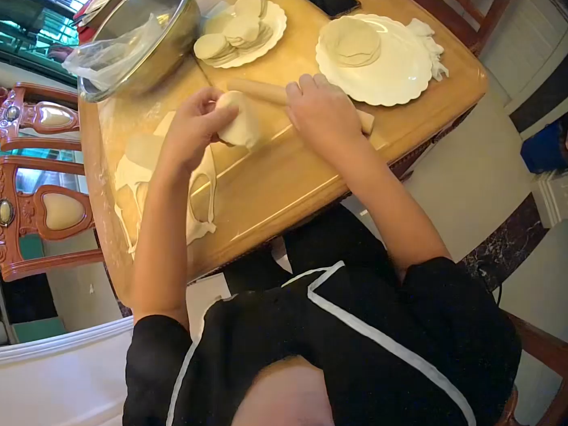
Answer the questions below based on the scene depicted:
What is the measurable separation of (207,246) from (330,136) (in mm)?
253

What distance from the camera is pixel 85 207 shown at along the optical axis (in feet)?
2.37

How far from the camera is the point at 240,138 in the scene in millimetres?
293

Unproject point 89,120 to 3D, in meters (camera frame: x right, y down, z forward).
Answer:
(-0.568, -0.282, 0.532)

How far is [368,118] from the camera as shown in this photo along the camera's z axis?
0.30 meters

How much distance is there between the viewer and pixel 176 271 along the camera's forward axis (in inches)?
12.09

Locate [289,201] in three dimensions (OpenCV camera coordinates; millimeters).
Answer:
(7, -16, 351)

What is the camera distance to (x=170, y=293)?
301mm

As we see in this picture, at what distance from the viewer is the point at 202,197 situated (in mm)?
388

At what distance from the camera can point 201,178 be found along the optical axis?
39.3 centimetres

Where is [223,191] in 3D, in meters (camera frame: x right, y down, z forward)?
(-0.095, -0.034, 0.380)

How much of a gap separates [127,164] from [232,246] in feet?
1.03

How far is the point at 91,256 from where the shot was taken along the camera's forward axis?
540mm

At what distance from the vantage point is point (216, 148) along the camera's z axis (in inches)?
15.42
